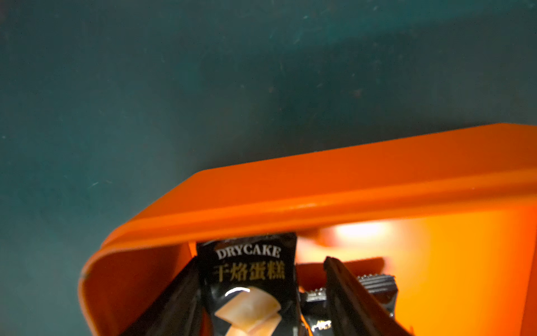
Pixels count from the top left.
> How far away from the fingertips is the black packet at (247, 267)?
~0.024 m
